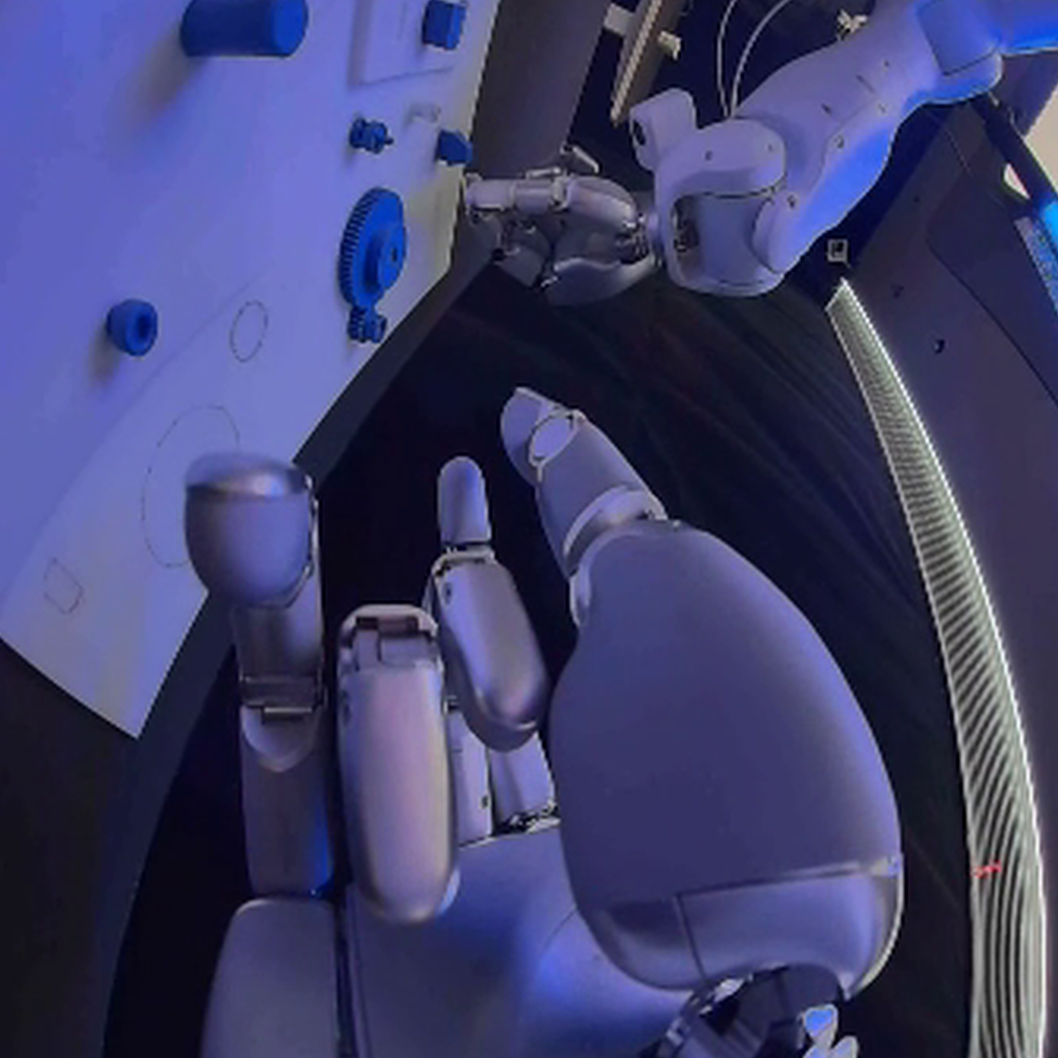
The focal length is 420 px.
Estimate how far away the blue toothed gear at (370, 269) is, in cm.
21.1
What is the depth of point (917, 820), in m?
0.784
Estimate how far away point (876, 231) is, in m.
2.110
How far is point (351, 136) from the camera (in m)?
0.150
